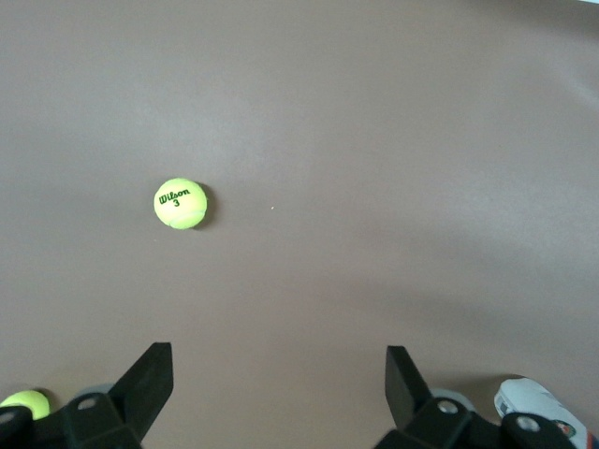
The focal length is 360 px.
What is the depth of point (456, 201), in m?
0.504
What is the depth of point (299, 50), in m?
0.496
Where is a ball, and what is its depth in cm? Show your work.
Location: (180, 200)
Opposite edges: (154, 203), (207, 203)
Apparent size = 207 − 154 = 53 px
Real size ≈ 6.7 cm
Distance from the camera = focal length × real size / apparent size = 360 × 6.7 / 53 = 45.5 cm
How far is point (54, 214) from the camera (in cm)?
55.0
